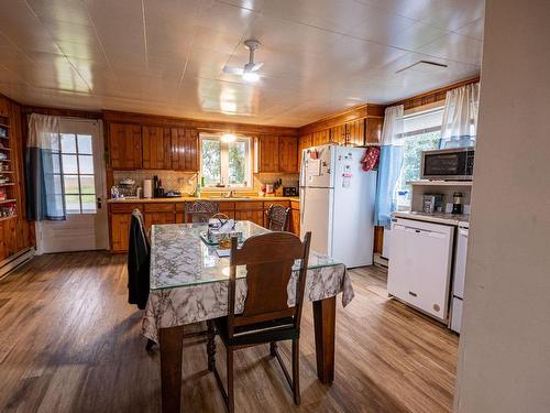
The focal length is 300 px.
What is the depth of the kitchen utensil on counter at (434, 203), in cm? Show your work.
Endpoints: (422, 203), (443, 203)
True size: about 23.1 cm
Size in the image = 443 - 422 = 21 px
Distance from the camera = focal length * true size / size in the image = 300 * 23.1 / 21 = 330.0 cm
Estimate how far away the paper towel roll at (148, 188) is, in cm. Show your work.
Endpoints: (148, 178), (148, 198)
True size: about 34.0 cm
Size in the image = 198 - 178 = 20 px
Distance from the camera = focal length * true size / size in the image = 300 * 34.0 / 20 = 510.0 cm
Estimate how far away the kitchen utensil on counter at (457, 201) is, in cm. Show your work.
Endpoints: (458, 192), (456, 214)
True size: about 22.6 cm
Size in the image = sqrt((458 - 456)^2 + (214 - 192)^2) = 22 px
Distance from the camera = focal length * true size / size in the image = 300 * 22.6 / 22 = 308.2 cm
